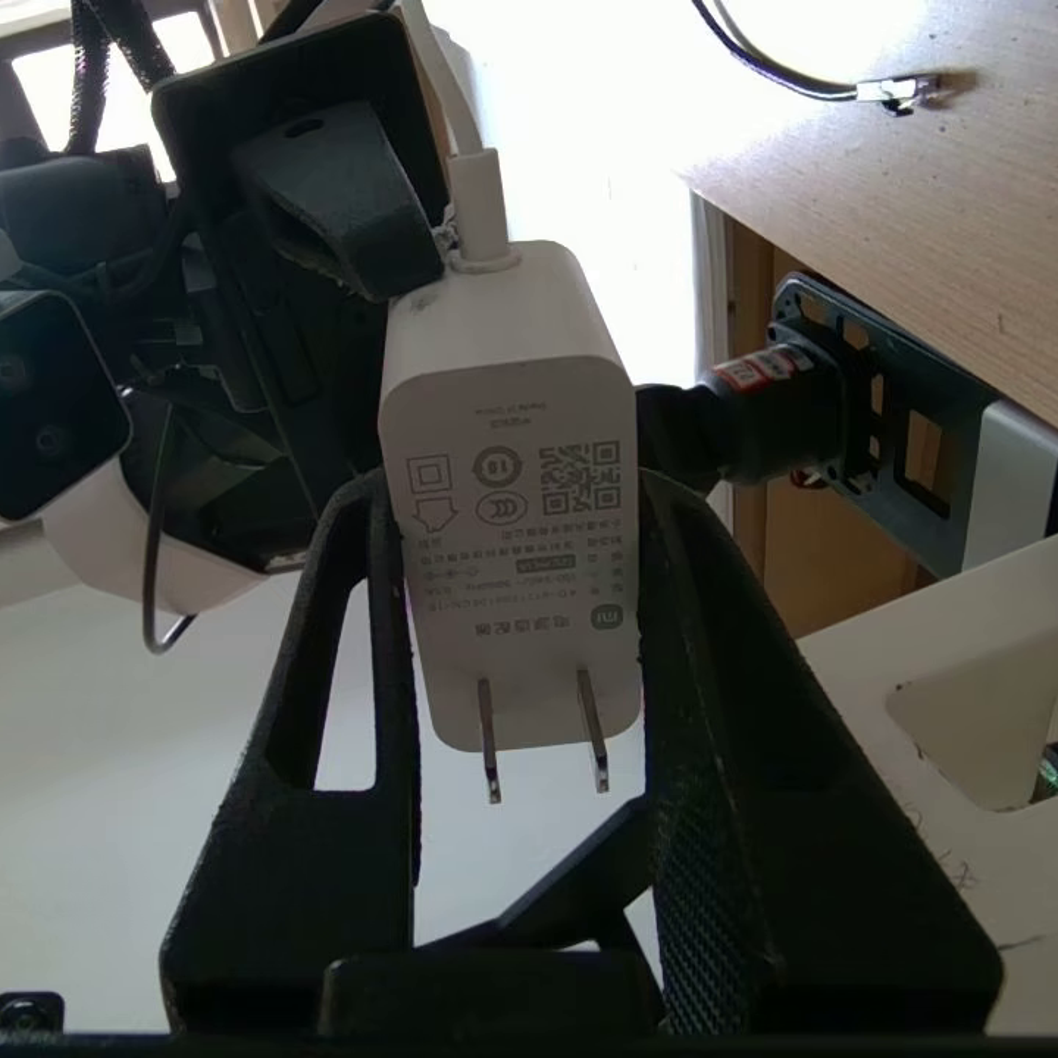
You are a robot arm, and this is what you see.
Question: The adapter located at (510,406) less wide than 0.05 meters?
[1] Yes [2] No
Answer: 1

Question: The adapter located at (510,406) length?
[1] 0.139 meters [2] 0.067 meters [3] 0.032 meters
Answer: 2

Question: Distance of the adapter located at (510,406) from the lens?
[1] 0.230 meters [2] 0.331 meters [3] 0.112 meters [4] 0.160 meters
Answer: 3

